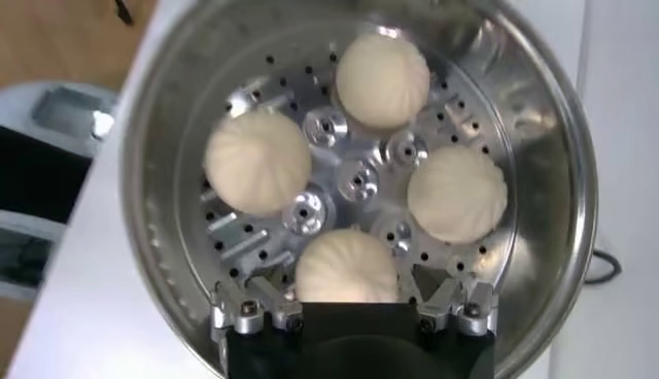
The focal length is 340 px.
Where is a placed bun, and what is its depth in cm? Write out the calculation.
Location: (257, 149)
Edges: (209, 180), (307, 145)
Apparent size = √((307 − 209)² + (180 − 145)²) = 104 px
Actual size ≈ 7.4 cm
Distance = focal length × actual size / apparent size = 340 × 7.4 / 104 = 24.2 cm
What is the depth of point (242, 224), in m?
0.259
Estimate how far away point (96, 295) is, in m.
0.366
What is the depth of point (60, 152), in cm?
75.4
